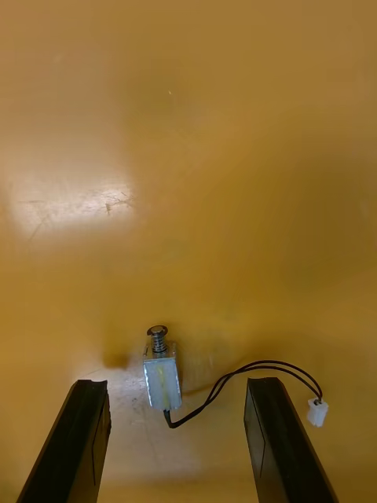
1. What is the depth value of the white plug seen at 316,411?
11.1 cm
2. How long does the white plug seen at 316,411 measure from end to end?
1.0 cm
